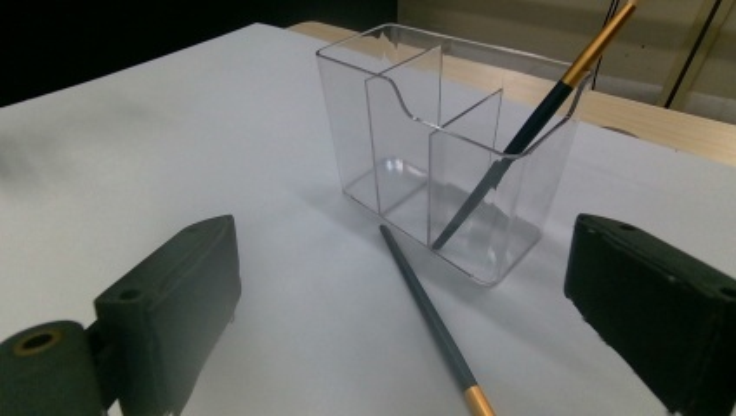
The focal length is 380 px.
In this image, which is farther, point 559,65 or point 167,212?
point 167,212

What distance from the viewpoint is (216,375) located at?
179mm

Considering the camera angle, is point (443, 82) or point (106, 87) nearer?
point (443, 82)

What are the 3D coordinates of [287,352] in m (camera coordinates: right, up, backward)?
(-0.039, -0.072, -0.185)

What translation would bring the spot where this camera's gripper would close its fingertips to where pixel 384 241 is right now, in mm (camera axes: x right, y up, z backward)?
(2, -15, -121)

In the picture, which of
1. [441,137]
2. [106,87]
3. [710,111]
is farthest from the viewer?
[710,111]

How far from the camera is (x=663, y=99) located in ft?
3.88

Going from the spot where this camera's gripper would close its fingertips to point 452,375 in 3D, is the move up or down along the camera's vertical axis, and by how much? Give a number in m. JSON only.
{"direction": "down", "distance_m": 0.069}

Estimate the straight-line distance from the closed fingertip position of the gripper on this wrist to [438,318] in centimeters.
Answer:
9.1

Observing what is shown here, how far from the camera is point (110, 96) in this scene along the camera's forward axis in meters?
0.45

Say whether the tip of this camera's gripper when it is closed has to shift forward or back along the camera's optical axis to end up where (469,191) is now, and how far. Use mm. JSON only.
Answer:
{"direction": "forward", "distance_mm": 58}

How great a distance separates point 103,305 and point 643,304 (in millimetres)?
90

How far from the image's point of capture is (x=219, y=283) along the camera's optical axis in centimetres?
7.2

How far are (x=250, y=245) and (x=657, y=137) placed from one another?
13.29 inches

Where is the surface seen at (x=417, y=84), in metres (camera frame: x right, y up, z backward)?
(0.028, 0.069, -0.211)

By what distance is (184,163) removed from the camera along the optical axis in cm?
32.1

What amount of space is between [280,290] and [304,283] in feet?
0.05

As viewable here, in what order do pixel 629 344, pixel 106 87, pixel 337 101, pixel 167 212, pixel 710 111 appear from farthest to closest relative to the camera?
pixel 710 111 > pixel 106 87 > pixel 167 212 > pixel 337 101 > pixel 629 344

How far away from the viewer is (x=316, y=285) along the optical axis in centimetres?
21.3

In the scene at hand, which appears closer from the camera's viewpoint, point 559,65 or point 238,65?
point 559,65

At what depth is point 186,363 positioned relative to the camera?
61mm

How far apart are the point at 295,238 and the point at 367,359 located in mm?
95

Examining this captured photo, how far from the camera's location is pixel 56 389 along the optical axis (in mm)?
43

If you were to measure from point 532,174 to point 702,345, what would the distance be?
10.5 centimetres

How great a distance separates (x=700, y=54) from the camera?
1.06 m

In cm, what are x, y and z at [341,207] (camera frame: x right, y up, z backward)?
(-1.8, 0.0, -26.0)

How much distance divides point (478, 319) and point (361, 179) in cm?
10.8
